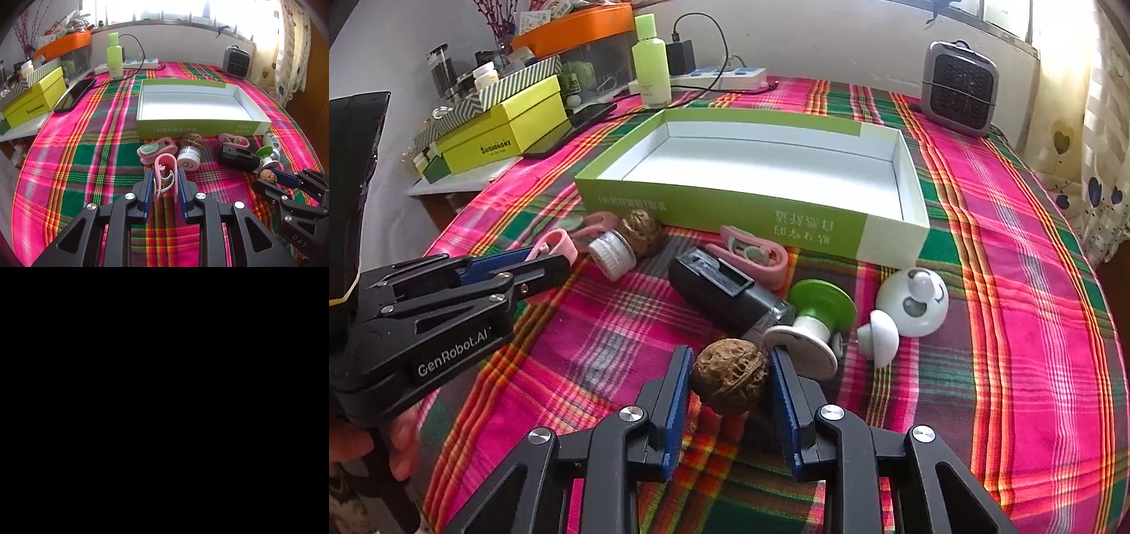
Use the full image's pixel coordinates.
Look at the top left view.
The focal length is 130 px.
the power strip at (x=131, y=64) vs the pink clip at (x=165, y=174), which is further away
power strip
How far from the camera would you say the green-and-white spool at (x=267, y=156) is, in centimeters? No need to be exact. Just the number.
14
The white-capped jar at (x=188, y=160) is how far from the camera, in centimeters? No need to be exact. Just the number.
14
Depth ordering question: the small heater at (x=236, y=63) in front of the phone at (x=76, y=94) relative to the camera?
No.
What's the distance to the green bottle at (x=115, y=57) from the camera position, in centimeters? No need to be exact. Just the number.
30
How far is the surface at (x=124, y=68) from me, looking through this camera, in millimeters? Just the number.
386
